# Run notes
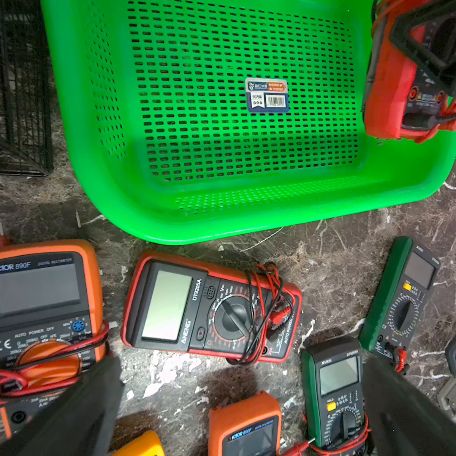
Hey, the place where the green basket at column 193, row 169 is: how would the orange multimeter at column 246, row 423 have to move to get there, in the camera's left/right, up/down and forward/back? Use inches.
left by 2.2 inches / up by 9.7 inches / back by 0.1 inches
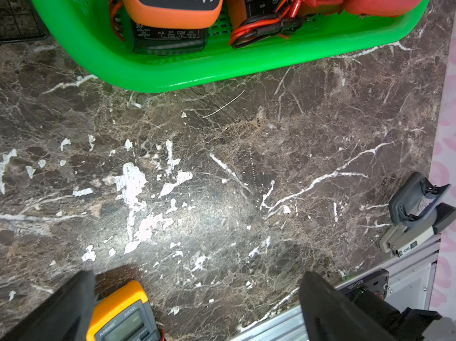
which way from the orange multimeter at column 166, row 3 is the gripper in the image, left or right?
right
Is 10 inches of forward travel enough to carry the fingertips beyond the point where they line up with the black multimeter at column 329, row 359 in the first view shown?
yes
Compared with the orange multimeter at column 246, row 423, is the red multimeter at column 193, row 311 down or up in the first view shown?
up
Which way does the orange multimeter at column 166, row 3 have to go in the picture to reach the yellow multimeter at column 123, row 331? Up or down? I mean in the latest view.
down
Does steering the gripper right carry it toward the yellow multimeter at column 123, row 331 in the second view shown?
no
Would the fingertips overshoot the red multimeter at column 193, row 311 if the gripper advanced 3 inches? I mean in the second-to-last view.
no
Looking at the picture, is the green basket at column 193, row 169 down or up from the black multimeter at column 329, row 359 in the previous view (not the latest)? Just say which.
up
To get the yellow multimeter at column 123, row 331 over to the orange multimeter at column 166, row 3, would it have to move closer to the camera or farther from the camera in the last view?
closer
